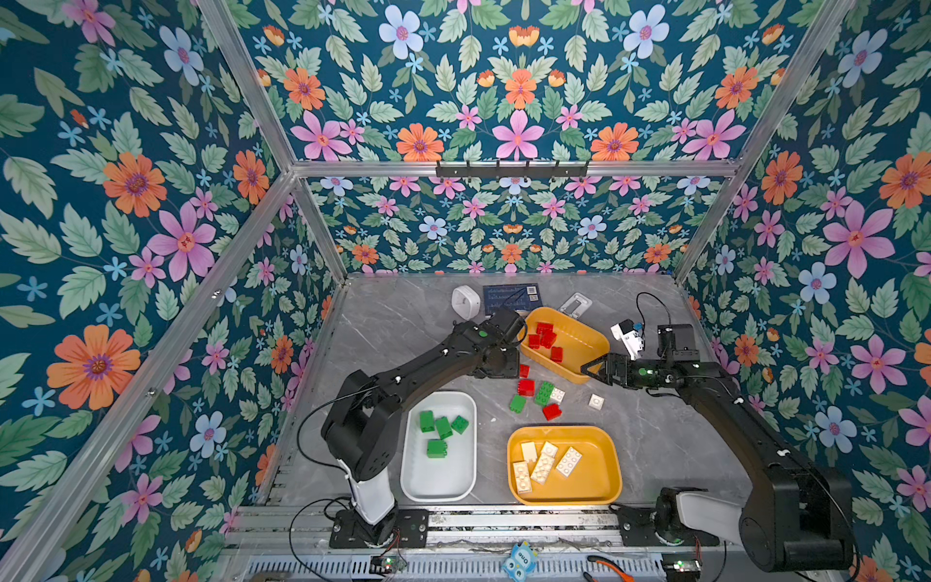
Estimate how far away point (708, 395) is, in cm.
56.0
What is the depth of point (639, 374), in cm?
71.9
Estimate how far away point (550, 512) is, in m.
0.782
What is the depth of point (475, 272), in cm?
125.4
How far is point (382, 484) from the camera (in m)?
0.587
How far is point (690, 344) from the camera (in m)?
0.666
